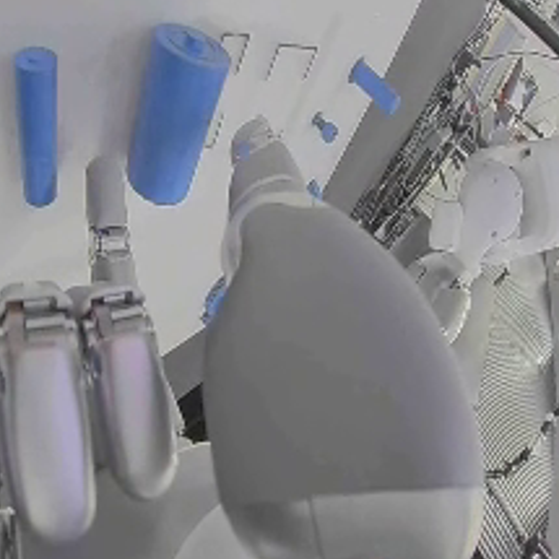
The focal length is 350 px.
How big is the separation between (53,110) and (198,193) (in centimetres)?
13.1

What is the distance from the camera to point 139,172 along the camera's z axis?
0.144 meters

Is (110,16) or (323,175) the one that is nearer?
(110,16)

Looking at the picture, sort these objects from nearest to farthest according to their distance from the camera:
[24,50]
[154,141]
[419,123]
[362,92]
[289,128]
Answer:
[24,50], [154,141], [289,128], [362,92], [419,123]

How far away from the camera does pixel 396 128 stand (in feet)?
1.834

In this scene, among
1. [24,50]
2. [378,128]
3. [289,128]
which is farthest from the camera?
[378,128]

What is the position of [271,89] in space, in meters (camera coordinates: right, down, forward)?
(-0.002, -0.087, 0.191)

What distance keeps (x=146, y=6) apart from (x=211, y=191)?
13.0 cm

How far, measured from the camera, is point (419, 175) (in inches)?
31.59

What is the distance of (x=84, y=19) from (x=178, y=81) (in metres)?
0.039

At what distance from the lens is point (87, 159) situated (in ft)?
0.442

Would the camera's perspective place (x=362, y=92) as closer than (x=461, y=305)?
Yes

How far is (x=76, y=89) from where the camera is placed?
0.109 m

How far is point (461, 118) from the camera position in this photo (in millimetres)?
937

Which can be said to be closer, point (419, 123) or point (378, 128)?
point (378, 128)

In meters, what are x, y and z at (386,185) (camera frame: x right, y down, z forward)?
(0.246, -0.164, 0.778)

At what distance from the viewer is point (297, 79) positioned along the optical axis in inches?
7.74

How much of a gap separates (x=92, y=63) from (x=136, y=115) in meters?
0.030

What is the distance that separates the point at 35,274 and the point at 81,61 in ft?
0.317

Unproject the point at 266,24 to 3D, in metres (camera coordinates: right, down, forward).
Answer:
(-0.003, -0.108, 0.168)

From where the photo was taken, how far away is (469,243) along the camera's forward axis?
40.7 cm

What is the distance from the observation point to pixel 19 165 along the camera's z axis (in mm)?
108

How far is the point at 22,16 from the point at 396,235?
102.8 cm
